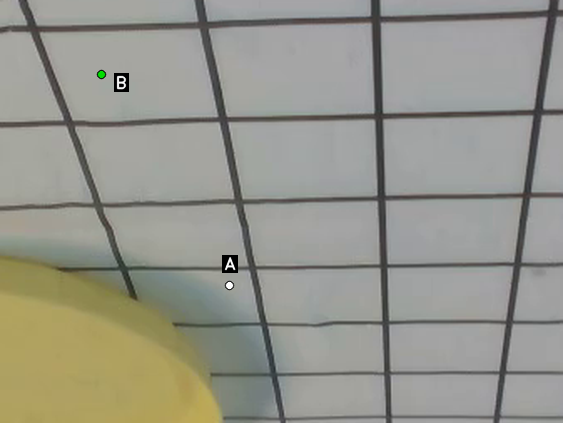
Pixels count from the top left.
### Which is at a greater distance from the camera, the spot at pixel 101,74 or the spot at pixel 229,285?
The spot at pixel 229,285.

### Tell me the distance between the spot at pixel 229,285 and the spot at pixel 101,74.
0.117 metres.

